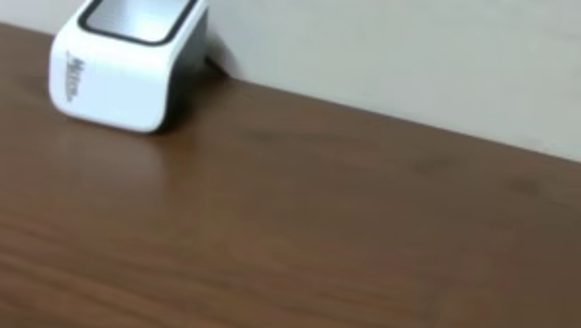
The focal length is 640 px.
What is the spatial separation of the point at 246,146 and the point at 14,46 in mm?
257

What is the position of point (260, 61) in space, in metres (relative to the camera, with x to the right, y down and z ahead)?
(-0.025, -0.095, 0.623)

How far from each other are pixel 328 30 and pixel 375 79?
0.062 m

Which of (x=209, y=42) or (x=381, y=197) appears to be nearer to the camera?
(x=381, y=197)

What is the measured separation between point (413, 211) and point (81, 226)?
22.2 cm

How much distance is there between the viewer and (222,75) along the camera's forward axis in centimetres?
64.0

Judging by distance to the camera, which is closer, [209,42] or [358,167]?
[358,167]

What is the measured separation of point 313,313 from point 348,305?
0.075 ft

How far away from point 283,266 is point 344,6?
27.9 cm

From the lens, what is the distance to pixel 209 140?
52.4 cm

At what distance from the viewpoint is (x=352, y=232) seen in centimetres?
43.1

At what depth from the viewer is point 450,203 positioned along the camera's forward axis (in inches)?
18.91

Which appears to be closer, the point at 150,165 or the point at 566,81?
the point at 150,165

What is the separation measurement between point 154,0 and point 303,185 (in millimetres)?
189

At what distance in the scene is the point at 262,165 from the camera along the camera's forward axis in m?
0.499

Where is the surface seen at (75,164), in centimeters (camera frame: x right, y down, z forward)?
(-14.4, 0.1, 47.1)

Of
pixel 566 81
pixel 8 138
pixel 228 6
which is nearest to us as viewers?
pixel 8 138

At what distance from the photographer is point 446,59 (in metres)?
0.573

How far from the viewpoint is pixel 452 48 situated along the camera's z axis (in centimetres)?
56.7

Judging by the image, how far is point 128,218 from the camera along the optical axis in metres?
0.419

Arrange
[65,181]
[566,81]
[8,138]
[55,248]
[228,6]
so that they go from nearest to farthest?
[55,248] < [65,181] < [8,138] < [566,81] < [228,6]

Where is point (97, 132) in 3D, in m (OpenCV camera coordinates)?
(-0.141, -0.022, 0.514)

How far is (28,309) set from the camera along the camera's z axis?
1.124 feet
